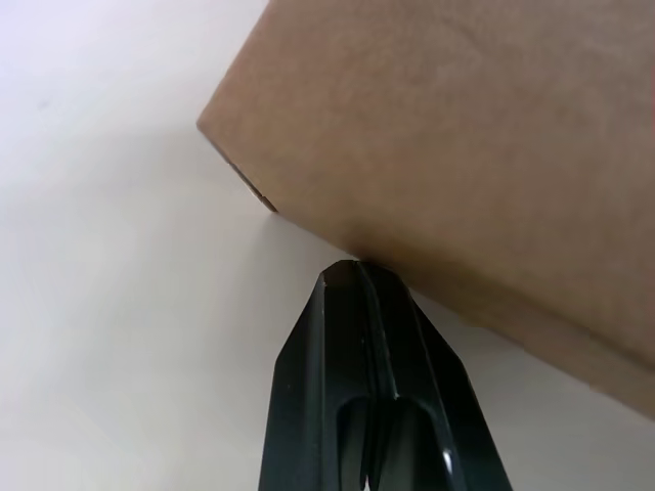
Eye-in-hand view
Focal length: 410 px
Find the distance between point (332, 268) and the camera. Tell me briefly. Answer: Measured from the camera, point (332, 268) is 3 inches away.
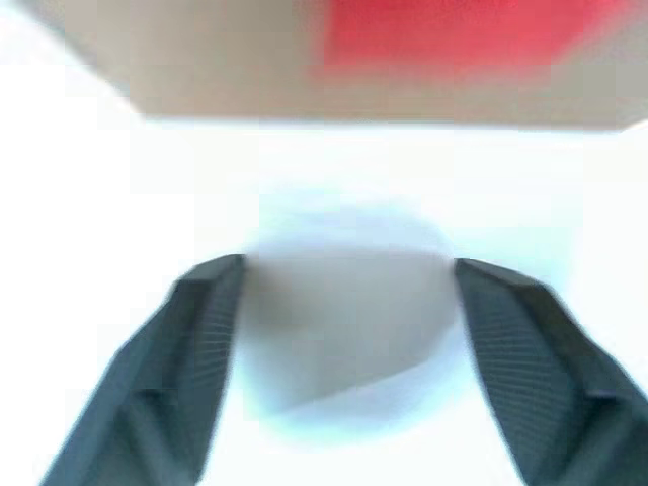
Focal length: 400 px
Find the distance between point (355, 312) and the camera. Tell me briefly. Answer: Measured from the camera, point (355, 312) is 4 inches away.
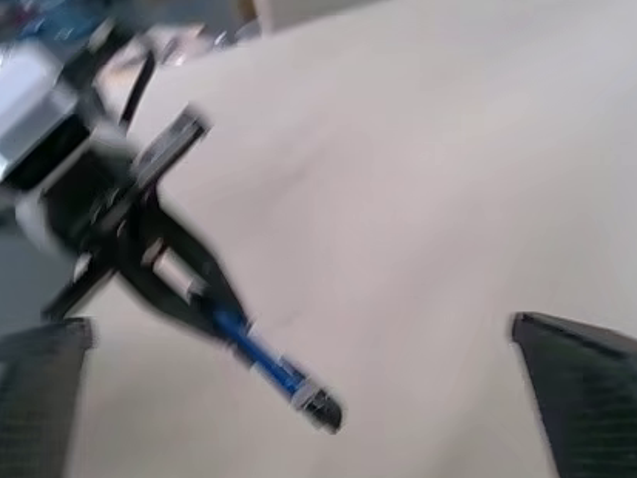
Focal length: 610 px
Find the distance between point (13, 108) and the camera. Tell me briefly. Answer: Measured from the camera, point (13, 108) is 9 inches away.
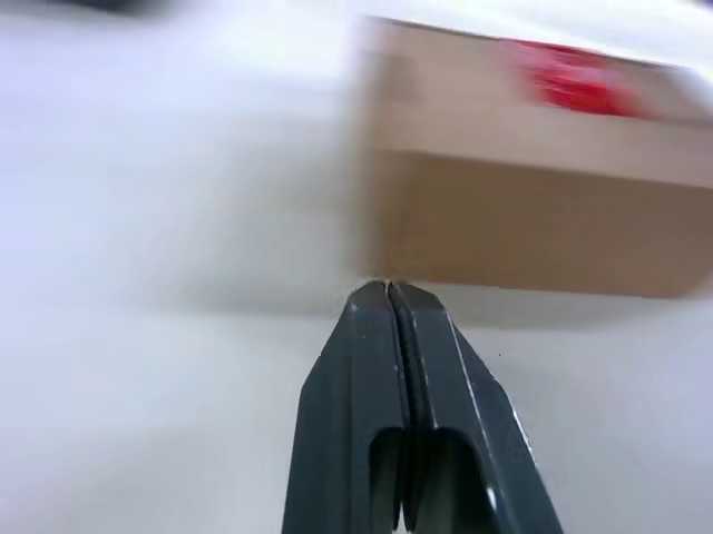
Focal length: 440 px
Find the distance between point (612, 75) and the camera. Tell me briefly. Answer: Measured from the camera, point (612, 75) is 7 inches away.
